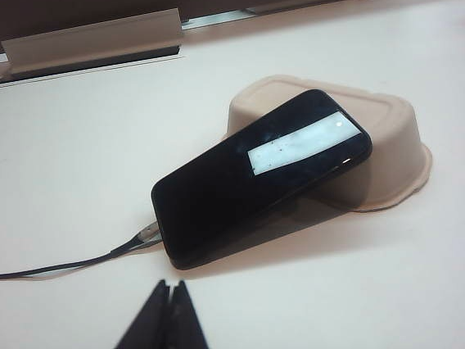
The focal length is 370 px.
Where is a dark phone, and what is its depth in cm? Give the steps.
Location: (307, 142)
Edge pixels: (161, 234), (348, 115)
Size in pixels = √((348 - 161)² + (234 - 115)²) = 222 px
Real size ≈ 16.1 cm
Distance = focal length · real size / size in pixels = 370 · 16.1 / 222 = 26.8 cm
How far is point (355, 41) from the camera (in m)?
0.54
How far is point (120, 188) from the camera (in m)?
0.36
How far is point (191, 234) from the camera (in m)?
0.27
